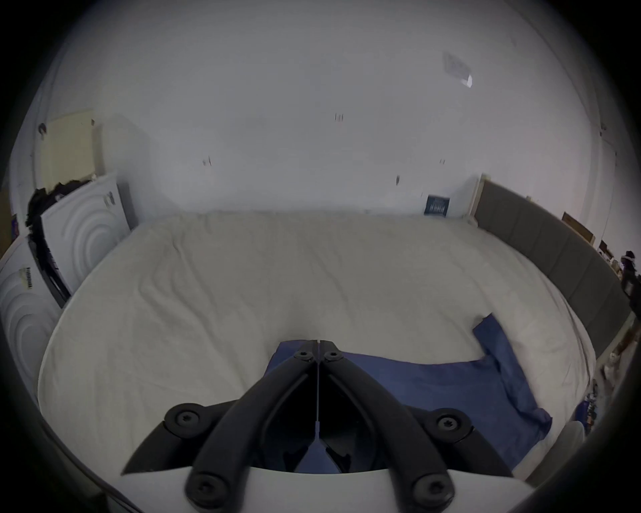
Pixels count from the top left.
less depth (the spot at pixel <463, 201> vs the spot at pixel <261, 145>)	spot at pixel <261, 145>
distance from camera to the spot at pixel <300, 304> (centimetres)	40.1
sensor-to-spot at pixel <214, 273> distance (centimetres)	46.0
